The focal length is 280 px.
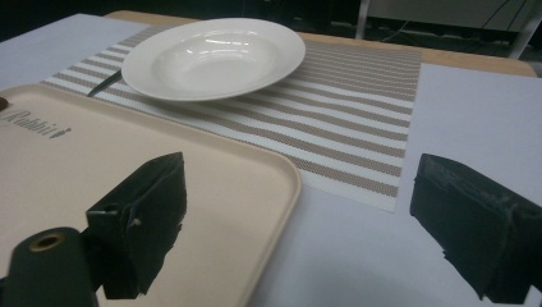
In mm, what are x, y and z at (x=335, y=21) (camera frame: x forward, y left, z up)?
(2025, -481, 977)

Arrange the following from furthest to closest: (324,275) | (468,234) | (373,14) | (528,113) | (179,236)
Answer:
1. (373,14)
2. (528,113)
3. (179,236)
4. (324,275)
5. (468,234)

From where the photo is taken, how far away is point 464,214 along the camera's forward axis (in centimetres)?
7.1

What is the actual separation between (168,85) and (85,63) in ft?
0.614

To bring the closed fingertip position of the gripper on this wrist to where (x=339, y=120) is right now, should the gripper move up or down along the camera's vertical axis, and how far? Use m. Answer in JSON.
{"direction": "up", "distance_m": 0.042}

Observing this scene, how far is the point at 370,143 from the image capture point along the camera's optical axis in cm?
25.3

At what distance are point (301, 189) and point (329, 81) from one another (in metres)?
0.182

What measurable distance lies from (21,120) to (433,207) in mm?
389

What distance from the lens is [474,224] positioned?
6.8 centimetres

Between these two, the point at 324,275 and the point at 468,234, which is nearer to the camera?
the point at 468,234

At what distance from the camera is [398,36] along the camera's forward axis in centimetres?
186.8

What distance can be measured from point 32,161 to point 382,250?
1.003 ft

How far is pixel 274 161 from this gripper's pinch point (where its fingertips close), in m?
0.118

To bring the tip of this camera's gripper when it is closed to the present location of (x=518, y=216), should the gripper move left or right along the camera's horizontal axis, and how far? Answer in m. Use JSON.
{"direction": "right", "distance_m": 0.043}

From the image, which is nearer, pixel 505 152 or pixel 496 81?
pixel 505 152

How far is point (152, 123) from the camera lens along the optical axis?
0.273m

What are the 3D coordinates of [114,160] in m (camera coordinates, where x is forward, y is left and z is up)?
(0.249, 0.140, -0.006)

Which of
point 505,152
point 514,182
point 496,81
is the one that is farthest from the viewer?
point 496,81

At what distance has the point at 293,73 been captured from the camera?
35.1cm

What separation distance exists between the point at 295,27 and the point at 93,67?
192.6 cm

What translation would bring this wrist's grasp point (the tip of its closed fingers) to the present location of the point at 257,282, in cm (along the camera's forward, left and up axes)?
(4.8, 1.6, -6.6)

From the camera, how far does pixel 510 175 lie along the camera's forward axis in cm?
22.0

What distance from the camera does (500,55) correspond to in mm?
1607

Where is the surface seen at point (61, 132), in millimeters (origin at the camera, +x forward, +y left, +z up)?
(281, 212, 22)

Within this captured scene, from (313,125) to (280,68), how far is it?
0.079 metres

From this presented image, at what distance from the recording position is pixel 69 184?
0.231 metres

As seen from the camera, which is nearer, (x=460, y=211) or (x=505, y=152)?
(x=460, y=211)
